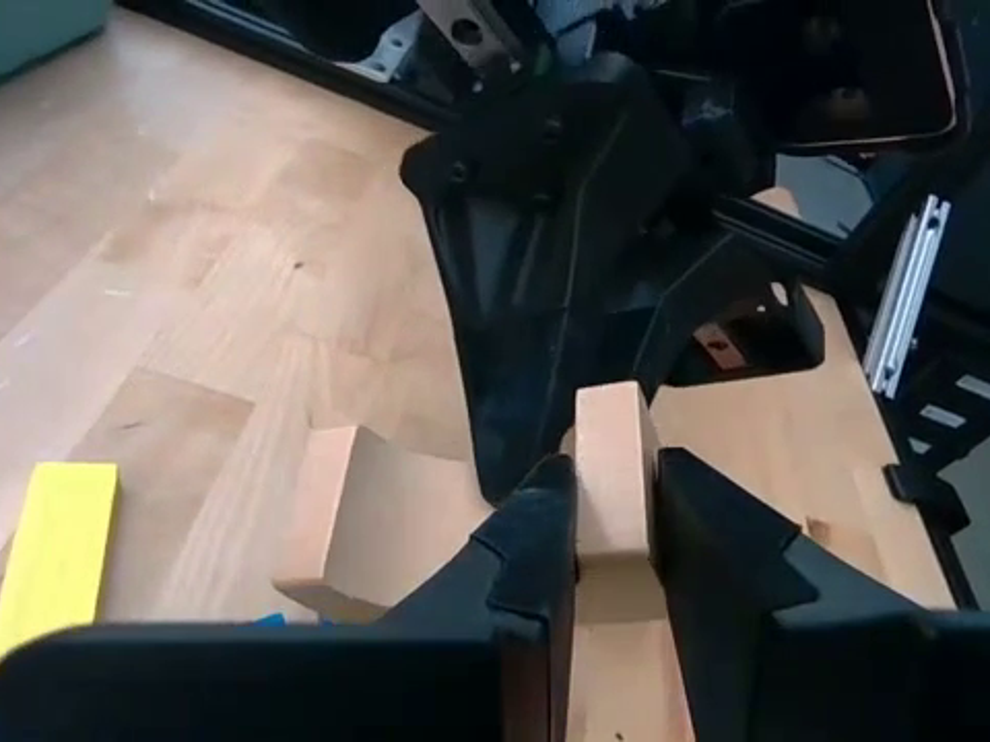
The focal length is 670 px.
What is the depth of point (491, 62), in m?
0.13
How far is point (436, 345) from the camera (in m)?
0.34
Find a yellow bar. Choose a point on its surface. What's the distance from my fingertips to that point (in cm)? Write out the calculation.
Where the fingertips would meet: pixel (601, 494), depth ≈ 11.0 cm
Yellow bar: pixel (60, 543), depth ≈ 20.2 cm
Forward = object depth − fingertip depth = 20.2 − 11.0 = 9.2 cm
Right of the fingertips ≈ -15.6 cm
Down from the fingertips ≈ 3.2 cm
Distance = √(forward² + right² + down²) = √(9.2² + (-15.6)² + 3.2²) = 18.4 cm
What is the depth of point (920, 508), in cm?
40.4
